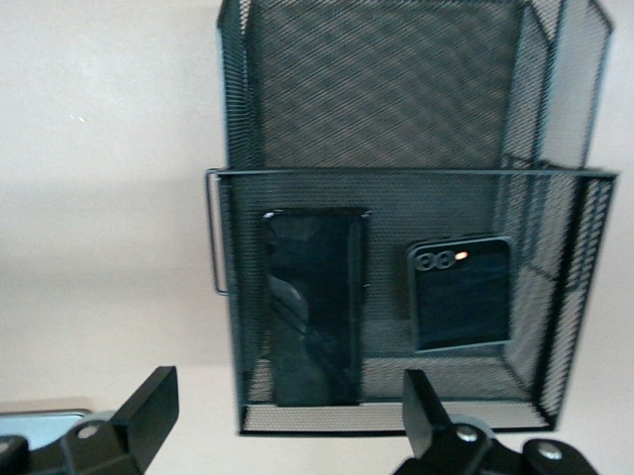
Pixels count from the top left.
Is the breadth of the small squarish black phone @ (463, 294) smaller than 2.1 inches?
No.

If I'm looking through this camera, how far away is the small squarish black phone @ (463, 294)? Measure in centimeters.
26.7 centimeters.

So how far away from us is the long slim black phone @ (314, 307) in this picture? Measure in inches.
10.8 inches.

